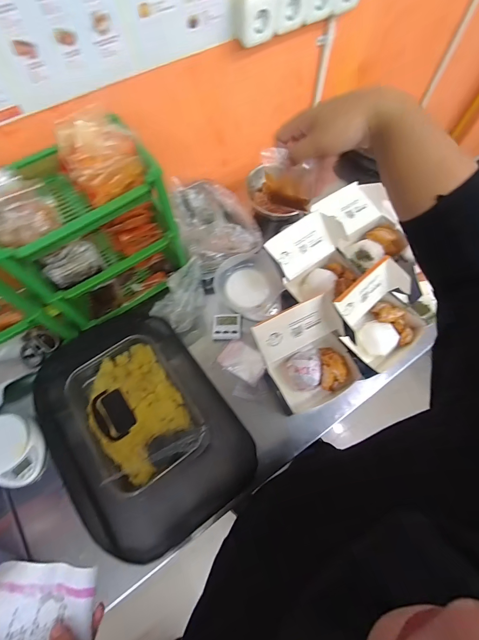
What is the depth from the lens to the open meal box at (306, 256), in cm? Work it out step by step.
Edges: (280, 268), (346, 235)
Physical size parallel to the image plane ≈ 18.4 cm
Apparent size = sqrt((346 - 280)^2 + (268 - 235)^2) = 74 px
Focal length ≈ 300 px
Depth = focal length * physical size / apparent size = 300 * 18.4 / 74 = 74.6 cm
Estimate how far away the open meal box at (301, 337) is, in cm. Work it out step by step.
Edges: (286, 310), (331, 400)
Physical size parallel to the image plane ≈ 21.9 cm
Apparent size = sqrt((331 - 286)^2 + (400 - 310)^2) = 101 px
Depth = focal length * physical size / apparent size = 300 * 21.9 / 101 = 65.0 cm
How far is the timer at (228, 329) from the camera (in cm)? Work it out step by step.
Edges: (212, 327), (242, 327)
Physical size parallel to the image plane ≈ 7.3 cm
Apparent size = 242 - 212 = 30 px
Depth = focal length * physical size / apparent size = 300 * 7.3 / 30 = 73.0 cm
